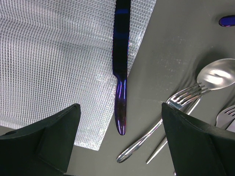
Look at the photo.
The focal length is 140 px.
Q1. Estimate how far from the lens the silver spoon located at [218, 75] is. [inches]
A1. around 6.8 in

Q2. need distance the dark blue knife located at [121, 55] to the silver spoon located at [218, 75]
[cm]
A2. around 12.0 cm

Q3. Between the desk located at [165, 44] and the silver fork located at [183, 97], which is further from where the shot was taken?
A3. the silver fork

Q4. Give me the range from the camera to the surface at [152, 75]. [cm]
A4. around 19.1 cm

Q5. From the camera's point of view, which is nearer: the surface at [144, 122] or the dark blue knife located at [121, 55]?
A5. the dark blue knife located at [121, 55]

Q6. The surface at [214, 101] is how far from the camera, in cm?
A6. around 20.7 cm

